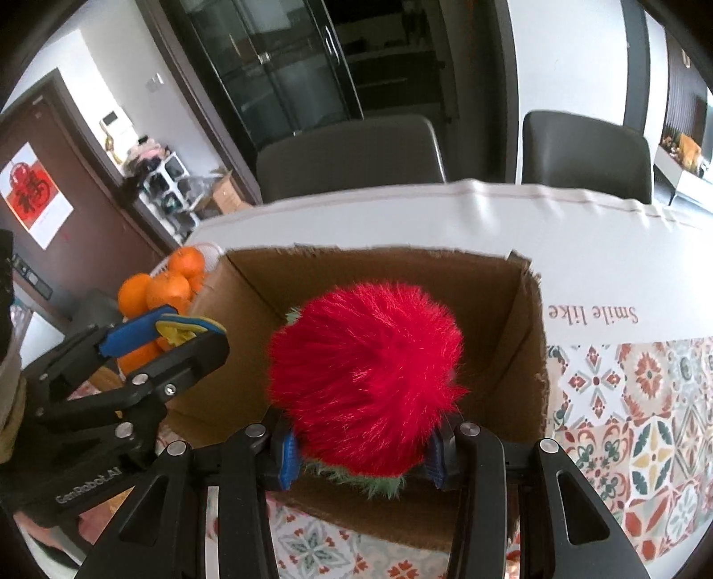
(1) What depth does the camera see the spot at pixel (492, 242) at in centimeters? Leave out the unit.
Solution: 33.3
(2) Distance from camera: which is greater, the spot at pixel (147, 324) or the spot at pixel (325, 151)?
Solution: spot at pixel (325, 151)
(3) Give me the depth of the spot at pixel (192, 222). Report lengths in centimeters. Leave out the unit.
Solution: 151.9
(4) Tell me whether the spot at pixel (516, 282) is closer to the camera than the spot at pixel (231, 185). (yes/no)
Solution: yes
